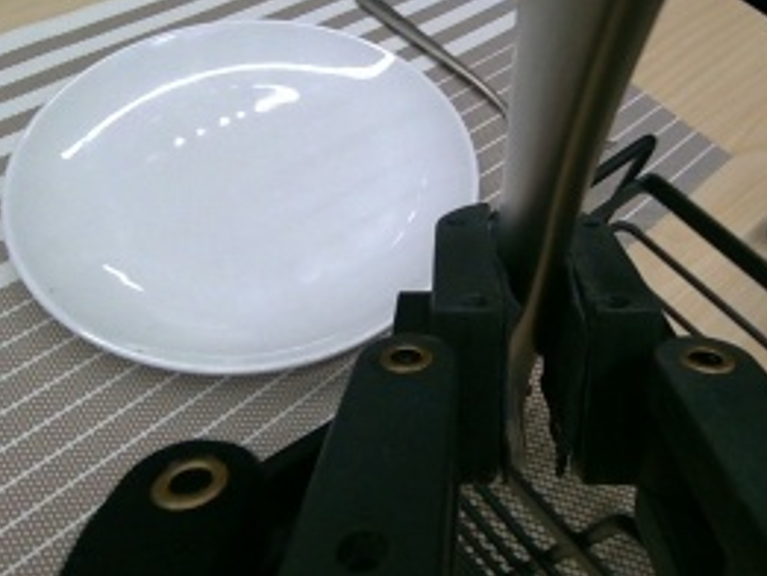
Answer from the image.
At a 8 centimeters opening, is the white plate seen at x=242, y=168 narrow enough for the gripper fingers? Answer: no
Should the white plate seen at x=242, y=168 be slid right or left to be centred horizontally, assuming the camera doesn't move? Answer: right
